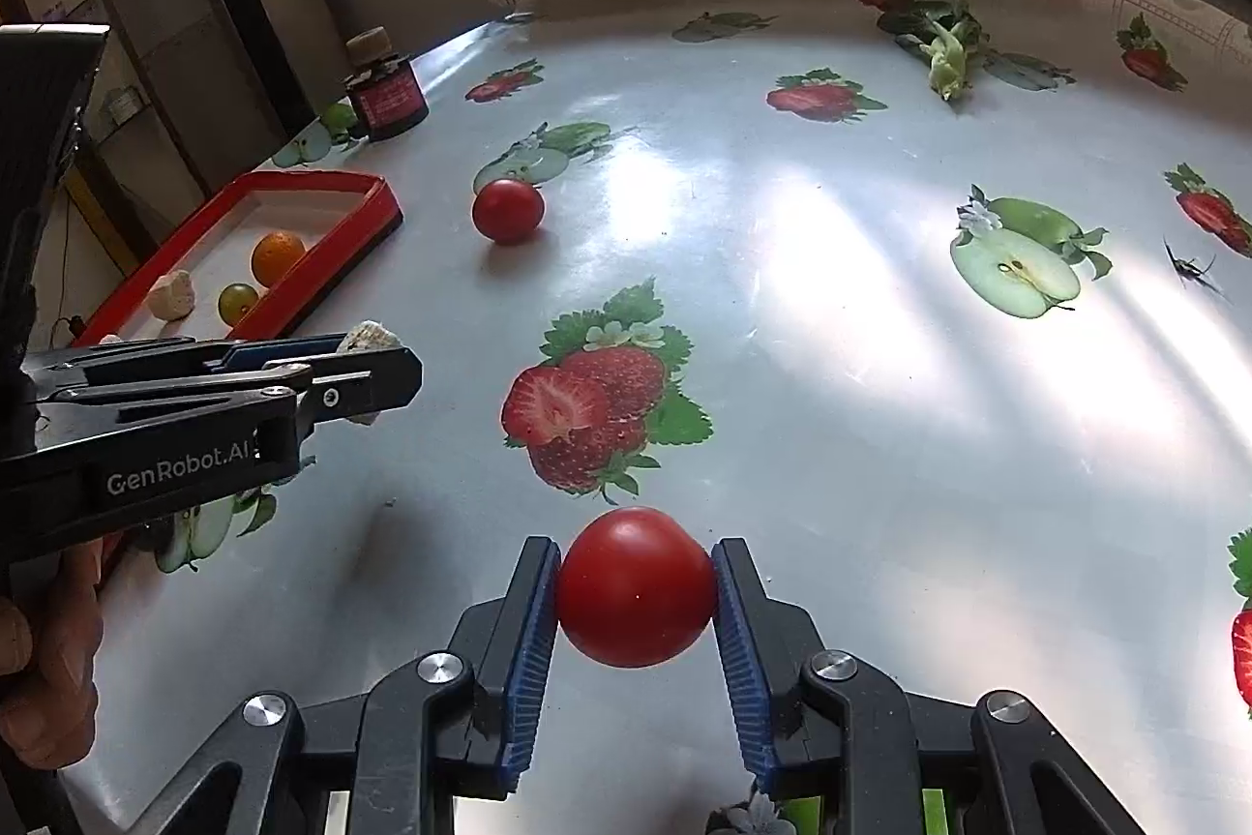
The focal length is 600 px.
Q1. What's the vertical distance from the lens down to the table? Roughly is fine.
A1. 16 cm

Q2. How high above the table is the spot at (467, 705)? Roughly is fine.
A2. 8 cm

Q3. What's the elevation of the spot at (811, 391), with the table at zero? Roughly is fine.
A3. 0 cm

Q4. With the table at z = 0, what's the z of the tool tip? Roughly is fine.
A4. 3 cm

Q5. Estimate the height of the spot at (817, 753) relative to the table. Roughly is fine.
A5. 8 cm

